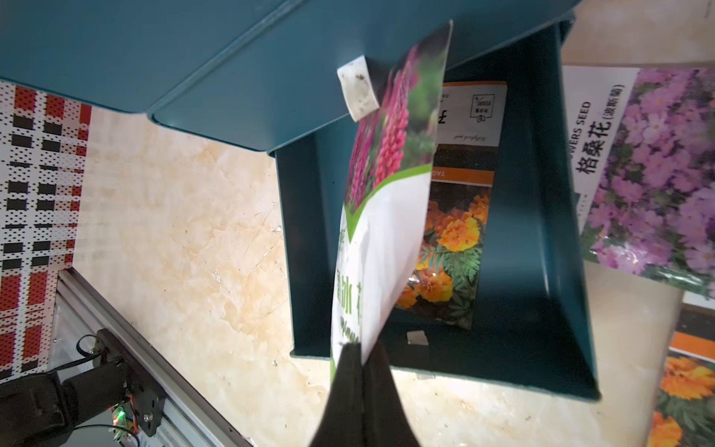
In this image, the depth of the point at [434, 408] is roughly 8.2 in.
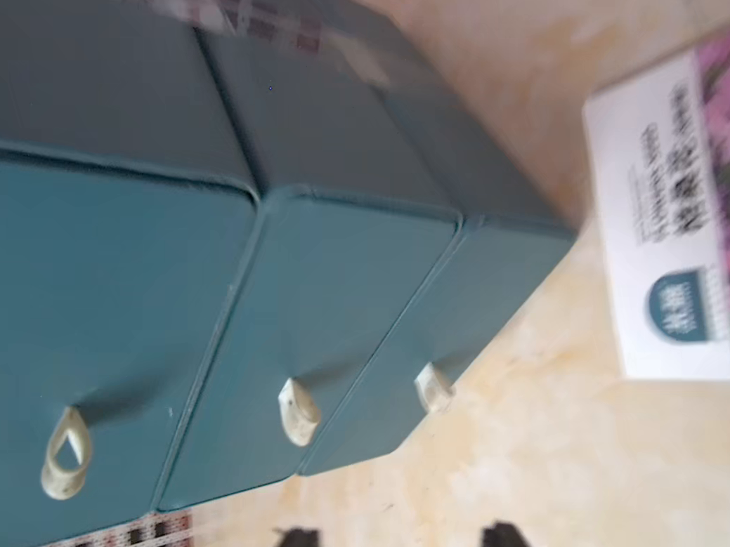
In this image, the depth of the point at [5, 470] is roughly 6.1 in.
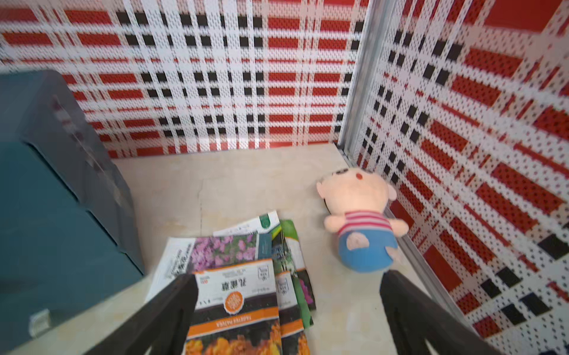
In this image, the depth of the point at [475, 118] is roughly 11.0 in.
